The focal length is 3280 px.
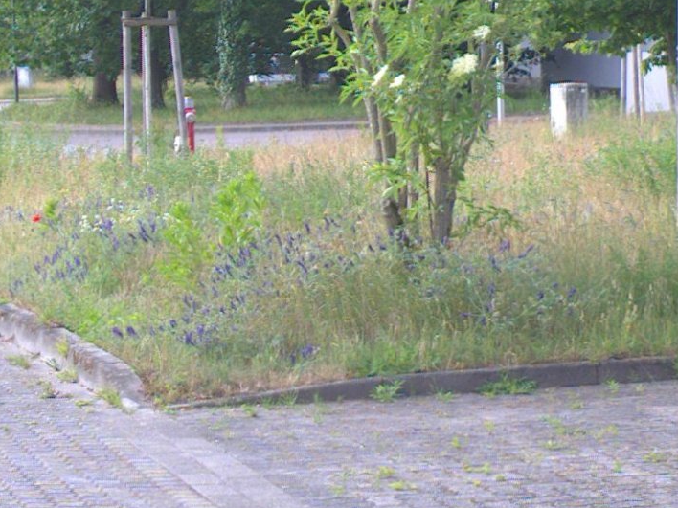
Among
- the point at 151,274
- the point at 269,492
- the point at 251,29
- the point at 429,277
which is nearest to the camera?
the point at 269,492

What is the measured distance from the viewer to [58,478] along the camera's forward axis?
12.9 m

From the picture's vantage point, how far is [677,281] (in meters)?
16.2

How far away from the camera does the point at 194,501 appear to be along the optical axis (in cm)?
1211

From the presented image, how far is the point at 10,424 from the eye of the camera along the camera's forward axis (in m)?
14.6

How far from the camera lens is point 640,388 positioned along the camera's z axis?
49.2ft

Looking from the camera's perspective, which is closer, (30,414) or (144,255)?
(30,414)

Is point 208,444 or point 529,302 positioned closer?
point 208,444

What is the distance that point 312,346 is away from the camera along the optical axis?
1544 cm

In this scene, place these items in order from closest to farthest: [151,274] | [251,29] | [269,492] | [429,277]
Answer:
[269,492] < [429,277] < [151,274] < [251,29]

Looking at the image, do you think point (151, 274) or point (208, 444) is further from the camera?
point (151, 274)

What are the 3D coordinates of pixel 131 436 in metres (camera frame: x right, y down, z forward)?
(-0.89, 0.78, 14.12)

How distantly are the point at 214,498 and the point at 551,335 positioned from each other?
11.7 feet

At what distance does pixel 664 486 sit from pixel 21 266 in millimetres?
9848

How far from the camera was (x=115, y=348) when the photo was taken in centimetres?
1650

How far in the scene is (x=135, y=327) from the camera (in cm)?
1639

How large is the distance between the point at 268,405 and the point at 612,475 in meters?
2.62

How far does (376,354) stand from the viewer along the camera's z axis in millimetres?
15155

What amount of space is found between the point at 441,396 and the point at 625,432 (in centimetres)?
133

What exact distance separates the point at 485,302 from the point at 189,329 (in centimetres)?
153

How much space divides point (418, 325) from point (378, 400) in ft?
2.89

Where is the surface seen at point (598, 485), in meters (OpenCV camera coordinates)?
(0.96, 0.85, 12.17)

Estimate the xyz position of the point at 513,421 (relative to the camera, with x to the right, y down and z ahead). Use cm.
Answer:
(76, 72, 1426)
